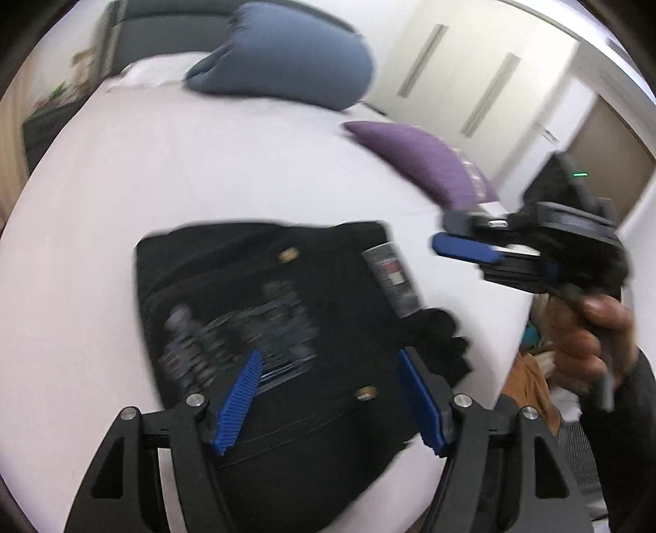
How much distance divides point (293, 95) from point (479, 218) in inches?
37.00

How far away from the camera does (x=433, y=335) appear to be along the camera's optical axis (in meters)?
0.23

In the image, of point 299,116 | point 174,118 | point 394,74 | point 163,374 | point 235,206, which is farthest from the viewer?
point 394,74

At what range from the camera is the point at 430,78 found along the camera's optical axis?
166.1cm

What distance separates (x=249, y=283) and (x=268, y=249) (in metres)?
0.04

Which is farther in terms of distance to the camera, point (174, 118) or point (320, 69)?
point (320, 69)

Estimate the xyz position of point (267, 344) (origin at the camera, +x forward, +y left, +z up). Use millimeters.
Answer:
(177, 44, -45)

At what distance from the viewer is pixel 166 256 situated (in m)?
0.18

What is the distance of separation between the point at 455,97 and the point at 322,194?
224.0cm

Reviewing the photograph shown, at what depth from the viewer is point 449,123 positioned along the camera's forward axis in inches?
68.70

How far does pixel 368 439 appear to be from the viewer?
15.2cm

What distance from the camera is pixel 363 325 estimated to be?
0.702 feet

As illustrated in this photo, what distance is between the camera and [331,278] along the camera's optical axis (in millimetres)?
223

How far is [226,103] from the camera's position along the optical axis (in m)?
0.57

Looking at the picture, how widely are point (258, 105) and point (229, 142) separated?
37.2 cm

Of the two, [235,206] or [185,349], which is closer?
[185,349]

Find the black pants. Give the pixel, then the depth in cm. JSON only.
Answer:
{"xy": [266, 302], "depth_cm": 19.2}

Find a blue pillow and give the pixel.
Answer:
(286, 52)

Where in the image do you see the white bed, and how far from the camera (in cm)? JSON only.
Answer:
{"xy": [204, 163], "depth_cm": 31.8}

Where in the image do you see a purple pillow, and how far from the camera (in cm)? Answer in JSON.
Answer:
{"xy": [426, 160], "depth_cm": 50.2}

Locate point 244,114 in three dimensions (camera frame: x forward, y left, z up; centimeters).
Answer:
(52.9, 21.7, 43.6)
